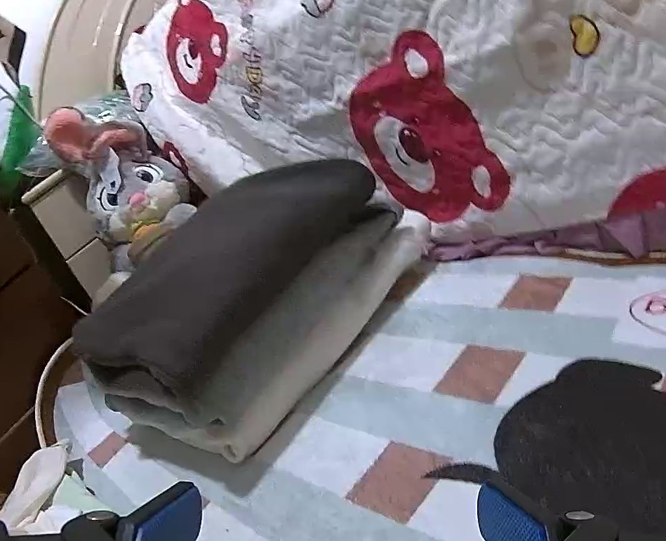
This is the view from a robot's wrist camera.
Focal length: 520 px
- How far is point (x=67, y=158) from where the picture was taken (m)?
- 0.923m.
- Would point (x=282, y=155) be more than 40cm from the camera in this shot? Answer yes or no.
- yes
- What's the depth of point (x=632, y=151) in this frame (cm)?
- Somewhere near 45.8cm.
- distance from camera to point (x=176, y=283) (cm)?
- 51.0cm, roughly.
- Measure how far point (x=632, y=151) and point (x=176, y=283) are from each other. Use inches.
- 18.4in or so.
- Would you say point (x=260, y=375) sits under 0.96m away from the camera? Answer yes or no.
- yes
